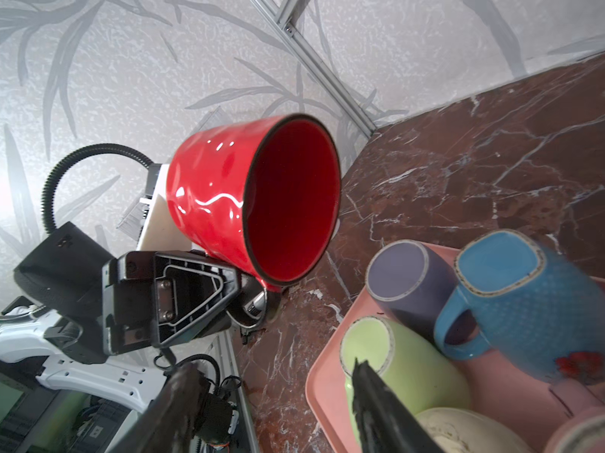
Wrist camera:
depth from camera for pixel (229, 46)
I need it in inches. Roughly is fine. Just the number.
27
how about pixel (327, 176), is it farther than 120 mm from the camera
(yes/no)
yes
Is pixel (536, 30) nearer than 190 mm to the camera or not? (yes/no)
no
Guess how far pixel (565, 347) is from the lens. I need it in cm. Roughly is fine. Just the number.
19
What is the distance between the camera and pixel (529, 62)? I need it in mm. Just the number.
482
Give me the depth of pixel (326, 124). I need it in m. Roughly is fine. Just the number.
0.82
